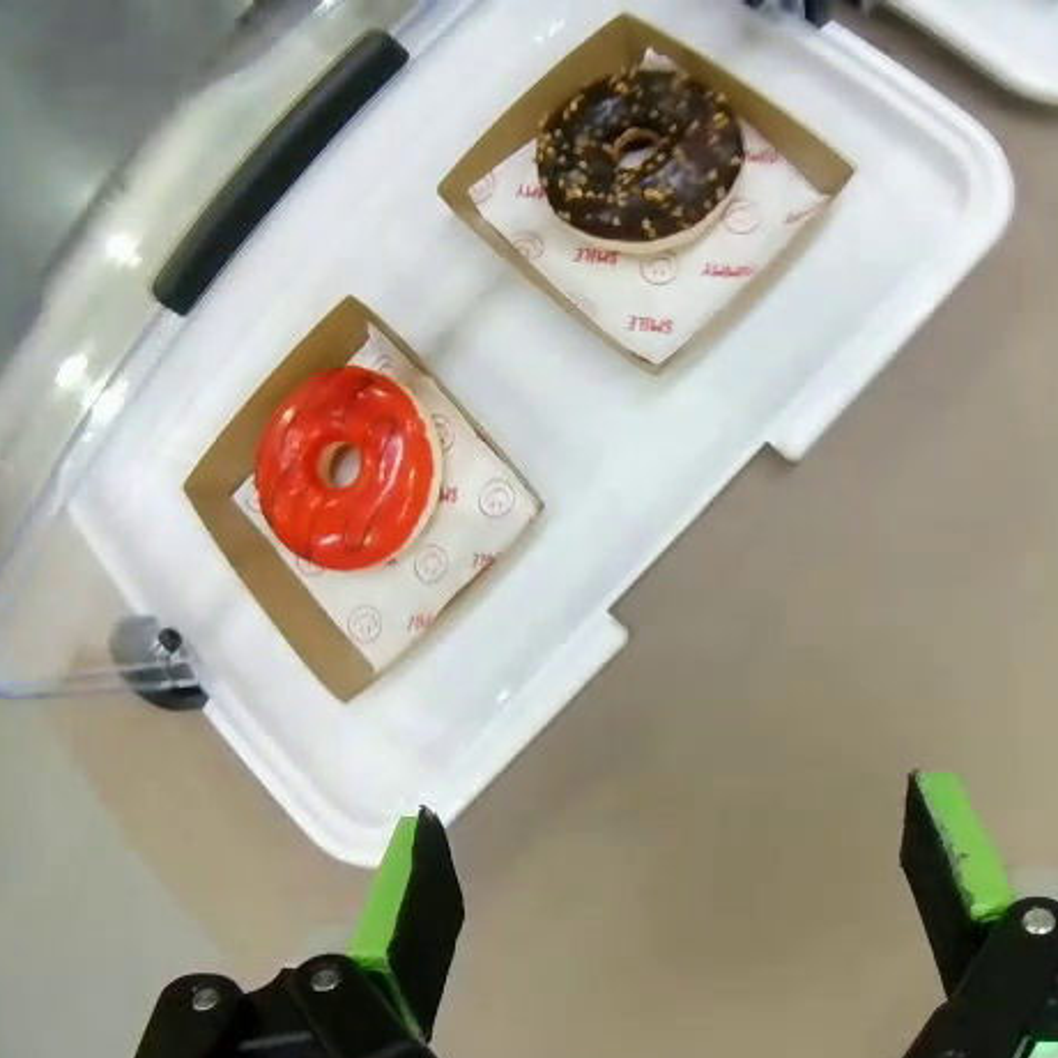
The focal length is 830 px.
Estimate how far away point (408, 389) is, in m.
0.36
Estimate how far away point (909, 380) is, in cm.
35.0
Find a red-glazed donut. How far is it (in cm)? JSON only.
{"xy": [350, 527], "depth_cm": 36.1}
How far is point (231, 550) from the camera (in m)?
0.38
